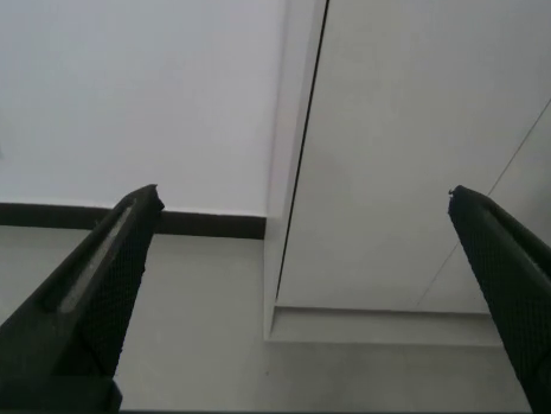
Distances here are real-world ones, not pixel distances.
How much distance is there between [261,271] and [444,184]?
1.433ft

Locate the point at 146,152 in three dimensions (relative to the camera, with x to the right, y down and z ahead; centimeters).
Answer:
(-22.4, -9.4, 66.3)

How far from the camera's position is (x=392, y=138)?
0.37 metres

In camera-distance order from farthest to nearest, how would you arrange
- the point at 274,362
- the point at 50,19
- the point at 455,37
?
1. the point at 274,362
2. the point at 50,19
3. the point at 455,37

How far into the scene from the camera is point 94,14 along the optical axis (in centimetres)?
51.4

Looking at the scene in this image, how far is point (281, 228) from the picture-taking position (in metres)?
0.45

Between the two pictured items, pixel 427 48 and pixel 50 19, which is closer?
pixel 427 48

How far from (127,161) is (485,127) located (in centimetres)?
55.6

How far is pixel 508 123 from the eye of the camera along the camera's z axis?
363 millimetres

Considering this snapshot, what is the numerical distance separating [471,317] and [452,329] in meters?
0.05

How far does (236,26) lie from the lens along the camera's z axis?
530mm

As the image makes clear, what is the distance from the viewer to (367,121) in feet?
1.16

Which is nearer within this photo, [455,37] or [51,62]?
[455,37]

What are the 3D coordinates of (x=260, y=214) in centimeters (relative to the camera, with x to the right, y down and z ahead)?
(-3.2, 1.4, 77.0)

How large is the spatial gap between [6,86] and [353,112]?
0.54 metres

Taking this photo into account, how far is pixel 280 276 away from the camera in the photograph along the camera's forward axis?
518mm

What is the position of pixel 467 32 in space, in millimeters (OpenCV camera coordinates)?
(152, -138, 303)

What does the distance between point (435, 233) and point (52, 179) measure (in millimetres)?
649

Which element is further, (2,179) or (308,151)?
(2,179)

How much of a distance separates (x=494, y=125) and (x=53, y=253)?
754 mm

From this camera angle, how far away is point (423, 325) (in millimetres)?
715

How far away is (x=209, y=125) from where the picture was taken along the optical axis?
0.63m

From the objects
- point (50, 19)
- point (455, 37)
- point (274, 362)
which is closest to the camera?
point (455, 37)
